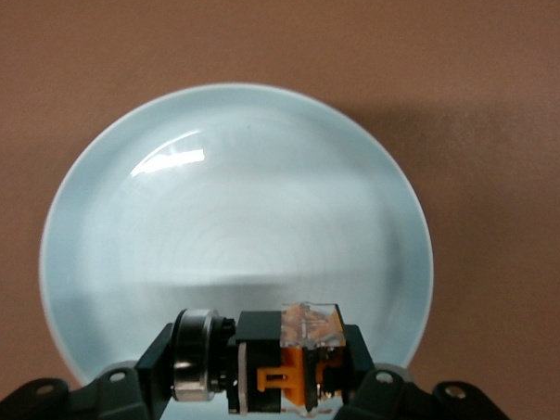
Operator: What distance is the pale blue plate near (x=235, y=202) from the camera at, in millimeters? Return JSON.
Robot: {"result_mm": 178}
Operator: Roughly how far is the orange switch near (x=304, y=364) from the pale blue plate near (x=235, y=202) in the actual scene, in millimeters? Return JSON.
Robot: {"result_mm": 85}
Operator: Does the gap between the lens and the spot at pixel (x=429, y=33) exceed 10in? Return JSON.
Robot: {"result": false}
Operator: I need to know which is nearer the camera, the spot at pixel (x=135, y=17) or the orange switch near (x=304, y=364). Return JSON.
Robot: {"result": "orange switch near (x=304, y=364)"}
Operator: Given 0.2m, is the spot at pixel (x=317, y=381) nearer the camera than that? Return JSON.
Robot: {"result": true}
